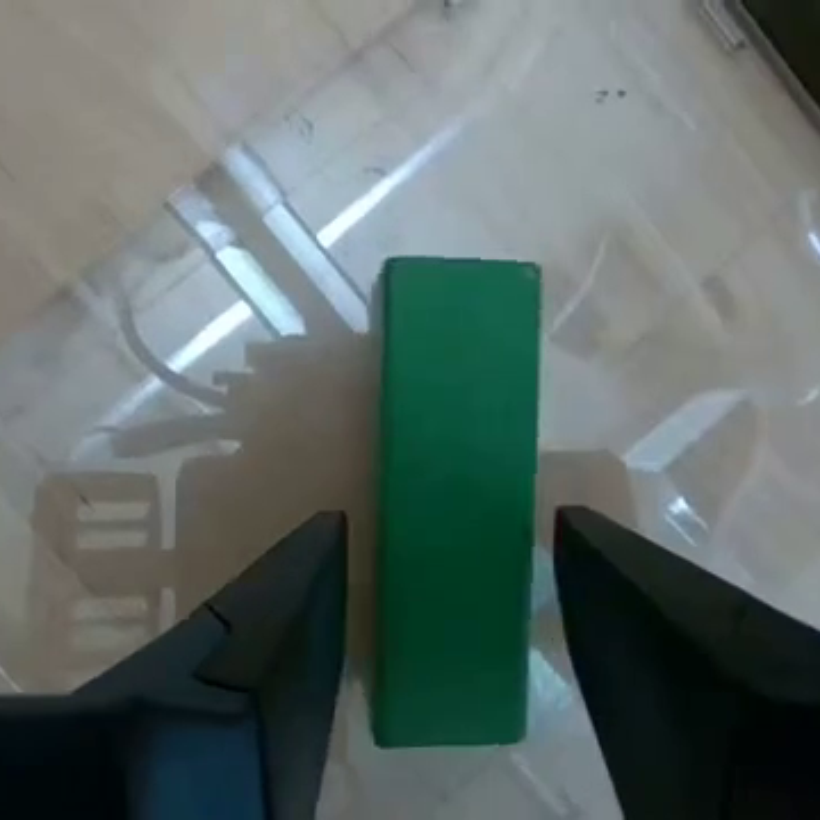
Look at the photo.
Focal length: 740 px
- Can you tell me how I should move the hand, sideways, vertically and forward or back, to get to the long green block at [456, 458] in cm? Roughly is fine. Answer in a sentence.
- To touch the long green block at [456, 458], the robot must shift its gripper 0cm right, 1cm up and 1cm forward.
